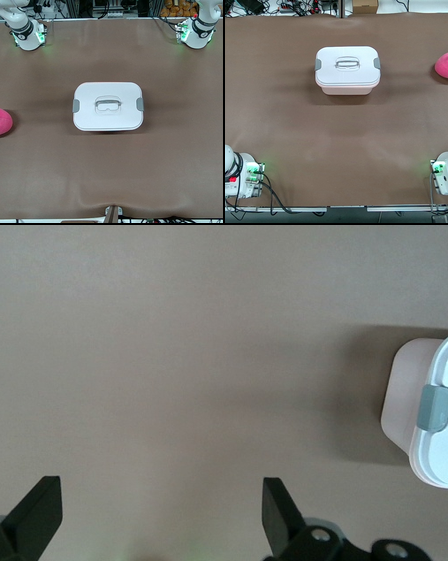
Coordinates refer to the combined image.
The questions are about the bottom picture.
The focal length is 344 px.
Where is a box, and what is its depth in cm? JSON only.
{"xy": [428, 415], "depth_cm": 47.3}
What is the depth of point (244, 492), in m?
0.673
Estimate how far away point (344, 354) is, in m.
0.618
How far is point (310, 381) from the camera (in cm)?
62.8
